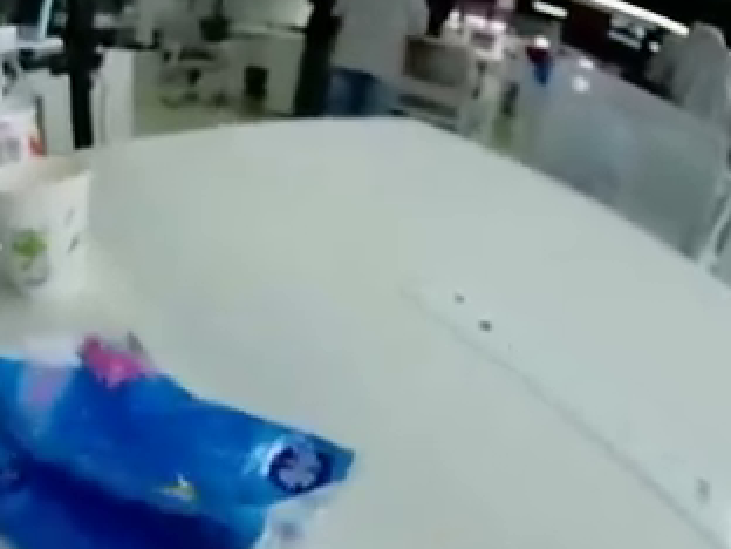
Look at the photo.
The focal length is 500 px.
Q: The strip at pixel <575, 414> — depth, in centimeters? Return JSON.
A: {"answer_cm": 29.0}
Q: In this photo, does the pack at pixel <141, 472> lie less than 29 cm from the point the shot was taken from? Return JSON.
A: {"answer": true}
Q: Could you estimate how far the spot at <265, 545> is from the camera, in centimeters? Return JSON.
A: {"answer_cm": 11.0}
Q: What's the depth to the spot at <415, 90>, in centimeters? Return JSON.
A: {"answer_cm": 288.3}
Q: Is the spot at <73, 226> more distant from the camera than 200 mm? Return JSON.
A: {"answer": true}
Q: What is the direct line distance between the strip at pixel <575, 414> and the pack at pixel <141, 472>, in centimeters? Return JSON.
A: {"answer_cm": 25.7}
